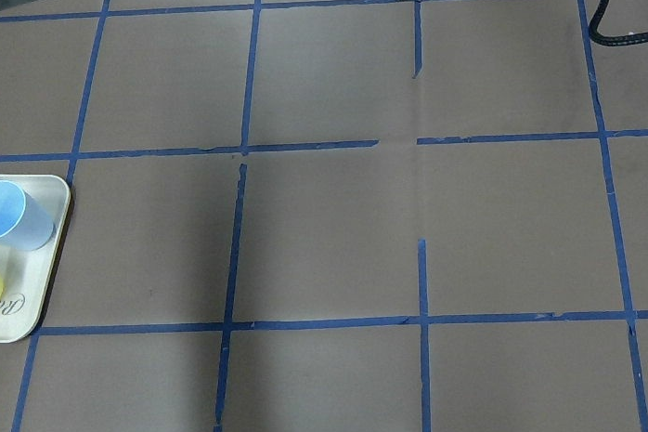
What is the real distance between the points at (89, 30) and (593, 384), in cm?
86.9
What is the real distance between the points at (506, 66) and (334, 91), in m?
0.25
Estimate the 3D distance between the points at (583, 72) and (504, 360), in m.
0.41
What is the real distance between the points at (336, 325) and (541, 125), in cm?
37.7
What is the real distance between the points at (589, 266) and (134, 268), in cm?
57.5
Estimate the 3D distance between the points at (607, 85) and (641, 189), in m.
0.15
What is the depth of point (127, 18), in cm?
99.6
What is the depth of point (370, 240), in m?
0.83
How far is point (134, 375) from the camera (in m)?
0.78
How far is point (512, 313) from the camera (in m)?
0.78
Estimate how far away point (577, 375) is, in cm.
74.8
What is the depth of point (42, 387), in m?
0.78
